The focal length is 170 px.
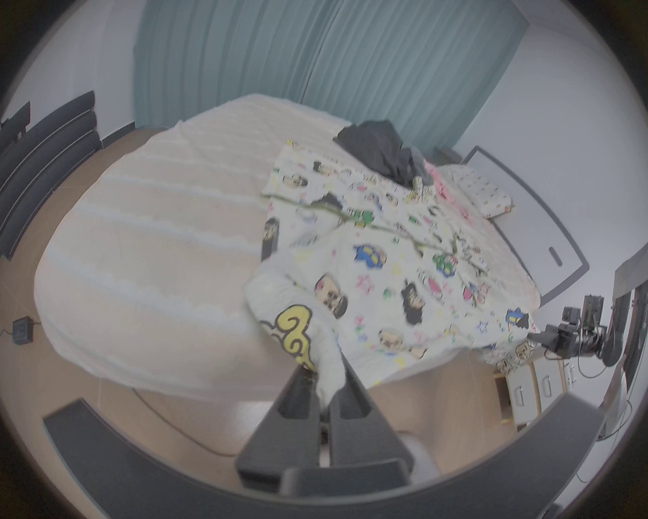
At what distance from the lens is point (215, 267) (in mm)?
153

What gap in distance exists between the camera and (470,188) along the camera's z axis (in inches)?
42.91

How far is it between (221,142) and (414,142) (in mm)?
2009

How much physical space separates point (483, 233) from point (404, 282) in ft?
2.78

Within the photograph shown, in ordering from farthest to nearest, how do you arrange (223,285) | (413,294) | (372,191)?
(372,191)
(413,294)
(223,285)

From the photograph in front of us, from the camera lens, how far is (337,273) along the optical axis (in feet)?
0.58

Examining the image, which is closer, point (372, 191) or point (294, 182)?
point (294, 182)

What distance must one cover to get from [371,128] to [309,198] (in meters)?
0.45

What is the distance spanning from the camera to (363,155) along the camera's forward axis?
48.8 centimetres

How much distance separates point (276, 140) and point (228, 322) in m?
0.44

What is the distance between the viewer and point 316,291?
0.16 meters

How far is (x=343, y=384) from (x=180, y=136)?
0.52 meters

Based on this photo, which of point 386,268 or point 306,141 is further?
point 306,141

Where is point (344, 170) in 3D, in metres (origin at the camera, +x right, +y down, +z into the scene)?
(0.052, -0.216, 0.395)

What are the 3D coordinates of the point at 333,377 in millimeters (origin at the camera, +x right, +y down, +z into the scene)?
(4, 49, 65)

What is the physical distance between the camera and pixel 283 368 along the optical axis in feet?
0.46

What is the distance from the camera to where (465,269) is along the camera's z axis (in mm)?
328

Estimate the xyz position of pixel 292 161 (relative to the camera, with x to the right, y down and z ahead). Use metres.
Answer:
(-0.062, -0.201, 0.326)

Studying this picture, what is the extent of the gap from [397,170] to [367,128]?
0.18 meters

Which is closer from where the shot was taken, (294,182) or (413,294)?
(413,294)

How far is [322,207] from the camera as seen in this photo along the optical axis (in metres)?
0.26

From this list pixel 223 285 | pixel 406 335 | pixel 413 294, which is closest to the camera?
pixel 223 285

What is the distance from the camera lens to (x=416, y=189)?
1.628 ft
